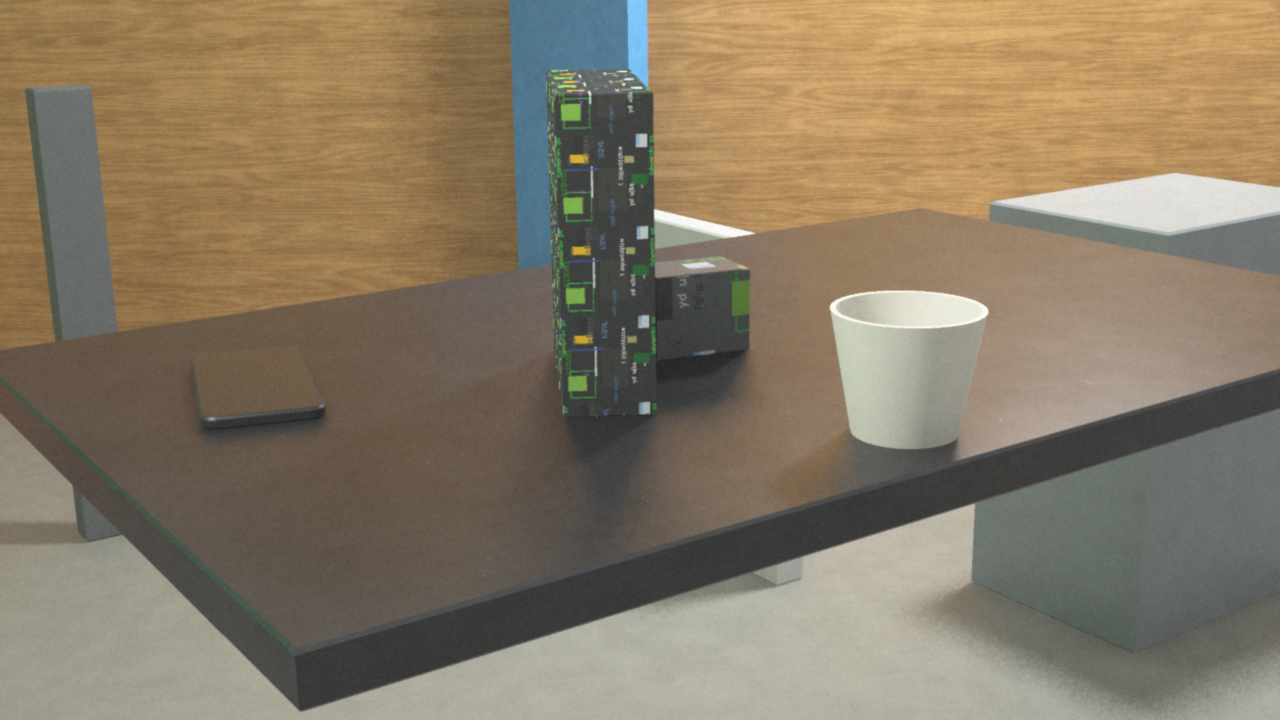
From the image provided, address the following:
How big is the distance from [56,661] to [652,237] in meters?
1.839

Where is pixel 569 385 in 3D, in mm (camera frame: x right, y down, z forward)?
(-44, 16, 954)

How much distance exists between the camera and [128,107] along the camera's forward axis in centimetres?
385.6

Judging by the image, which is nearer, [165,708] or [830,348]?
[830,348]

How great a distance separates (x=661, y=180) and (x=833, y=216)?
454 millimetres

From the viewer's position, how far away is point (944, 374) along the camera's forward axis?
2.877 feet

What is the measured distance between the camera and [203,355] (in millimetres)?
1083

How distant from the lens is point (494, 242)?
396.4cm

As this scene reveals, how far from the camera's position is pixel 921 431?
2.921 feet

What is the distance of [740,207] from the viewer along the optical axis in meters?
3.949

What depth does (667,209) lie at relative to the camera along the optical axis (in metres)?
3.948

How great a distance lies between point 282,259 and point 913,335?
329.5cm

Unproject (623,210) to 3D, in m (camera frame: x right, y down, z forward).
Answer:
(-0.010, -0.090, 0.928)

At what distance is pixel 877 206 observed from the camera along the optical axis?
395.4 cm

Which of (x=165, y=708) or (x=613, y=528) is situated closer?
(x=613, y=528)

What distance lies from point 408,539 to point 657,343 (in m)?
0.350

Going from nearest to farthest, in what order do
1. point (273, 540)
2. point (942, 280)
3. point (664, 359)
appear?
1. point (273, 540)
2. point (664, 359)
3. point (942, 280)
